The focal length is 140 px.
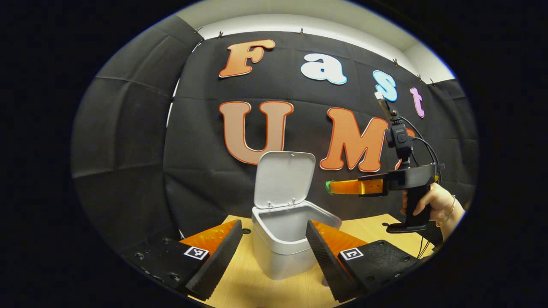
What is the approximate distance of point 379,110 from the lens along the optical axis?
1.805 ft

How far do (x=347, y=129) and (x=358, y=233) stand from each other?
66.4 centimetres

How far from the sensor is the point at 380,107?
1.796ft

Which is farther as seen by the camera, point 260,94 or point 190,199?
point 190,199

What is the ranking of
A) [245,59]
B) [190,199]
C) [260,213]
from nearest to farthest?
[260,213]
[245,59]
[190,199]

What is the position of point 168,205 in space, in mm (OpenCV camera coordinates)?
(-618, 325, 590)

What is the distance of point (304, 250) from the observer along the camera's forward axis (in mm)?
265

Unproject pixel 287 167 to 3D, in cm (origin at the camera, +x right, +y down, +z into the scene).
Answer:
(4.4, 3.7, 43.5)

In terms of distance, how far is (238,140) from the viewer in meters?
0.633

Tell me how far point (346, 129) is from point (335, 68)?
15.72 inches

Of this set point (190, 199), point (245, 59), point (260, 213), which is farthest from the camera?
point (190, 199)

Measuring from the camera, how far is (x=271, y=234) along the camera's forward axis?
0.283m

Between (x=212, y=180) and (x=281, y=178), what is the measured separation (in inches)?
16.92

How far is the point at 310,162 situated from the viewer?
18.46 inches

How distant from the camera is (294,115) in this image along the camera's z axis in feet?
1.916

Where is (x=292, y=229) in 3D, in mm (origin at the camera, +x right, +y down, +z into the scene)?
(82, 358, 518)

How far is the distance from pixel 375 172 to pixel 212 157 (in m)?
0.890

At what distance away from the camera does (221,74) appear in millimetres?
577

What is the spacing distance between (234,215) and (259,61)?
104.8 centimetres

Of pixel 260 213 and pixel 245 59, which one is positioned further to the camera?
pixel 245 59

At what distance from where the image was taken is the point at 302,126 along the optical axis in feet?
1.931

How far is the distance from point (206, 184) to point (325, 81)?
2.863 ft

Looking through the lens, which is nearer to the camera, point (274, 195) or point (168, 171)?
point (274, 195)
